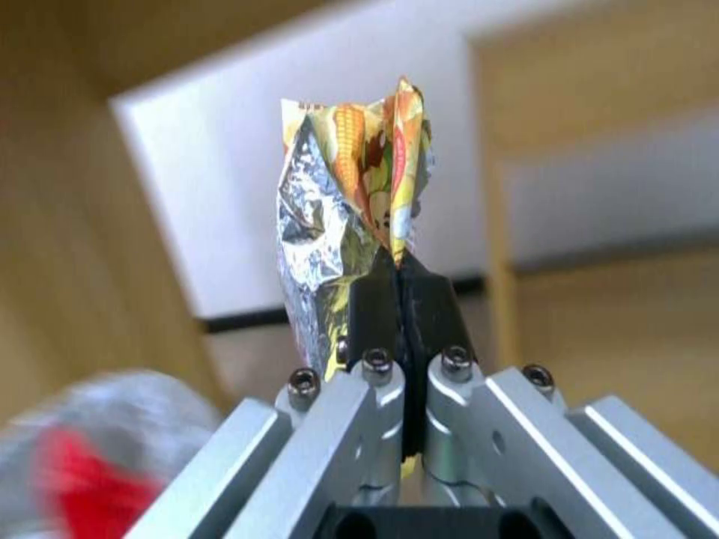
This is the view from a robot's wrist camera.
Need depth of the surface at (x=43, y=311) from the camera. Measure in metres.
0.526 metres
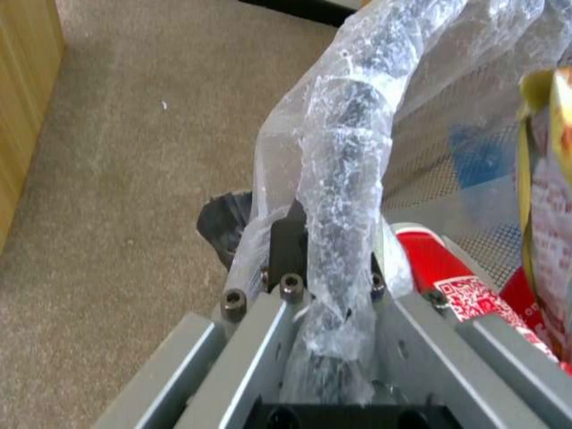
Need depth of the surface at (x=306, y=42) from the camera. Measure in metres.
0.872 metres
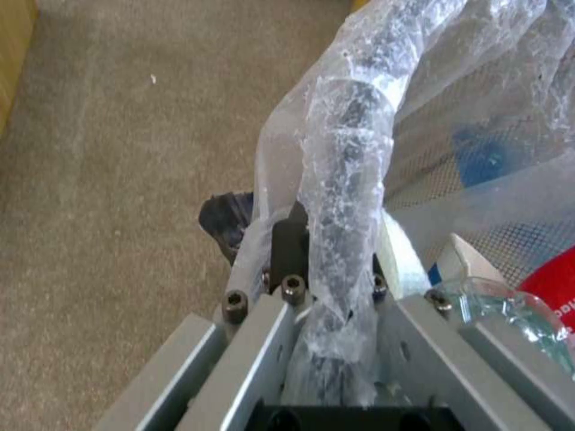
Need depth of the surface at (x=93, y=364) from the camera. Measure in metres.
0.323 metres
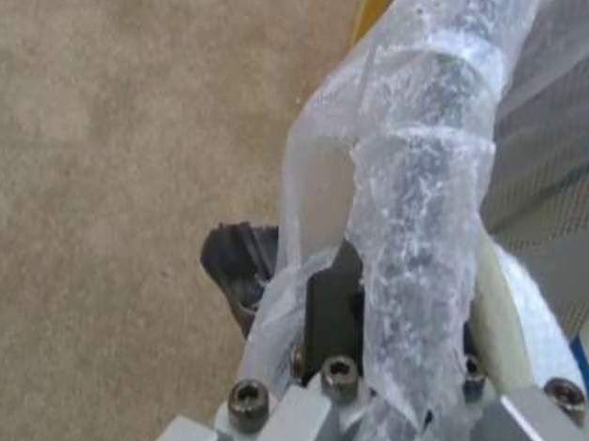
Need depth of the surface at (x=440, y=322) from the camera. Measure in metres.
0.097 metres
